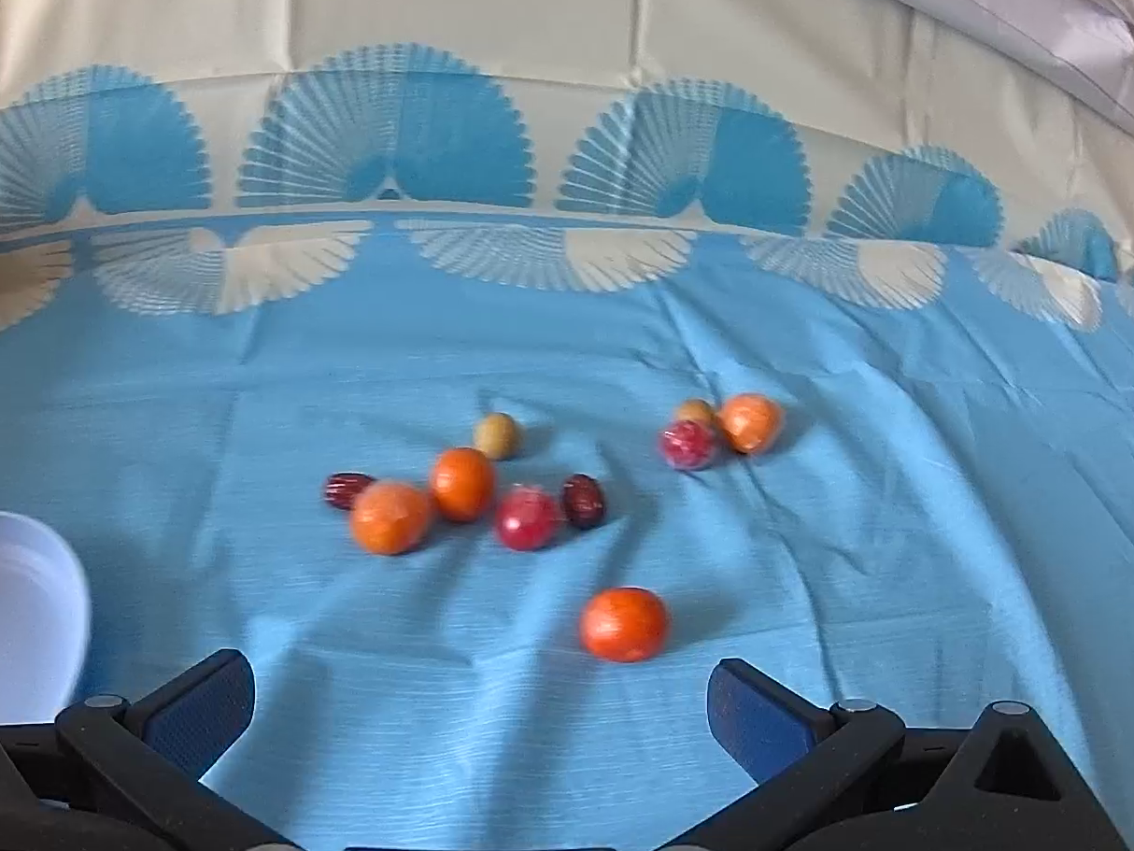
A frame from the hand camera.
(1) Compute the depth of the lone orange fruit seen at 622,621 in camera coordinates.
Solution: 0.279 m
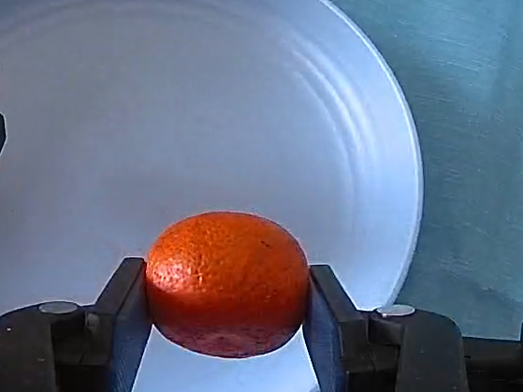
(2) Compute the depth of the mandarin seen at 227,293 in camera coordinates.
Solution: 0.120 m
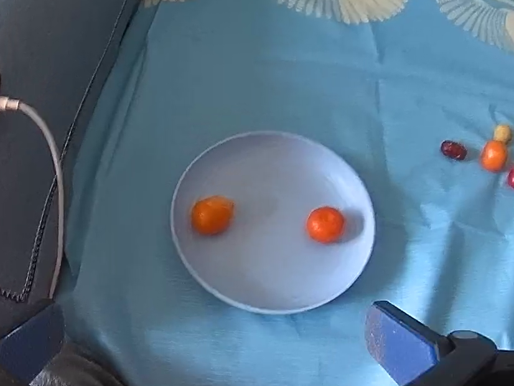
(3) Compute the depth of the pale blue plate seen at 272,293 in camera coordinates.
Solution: 0.399 m
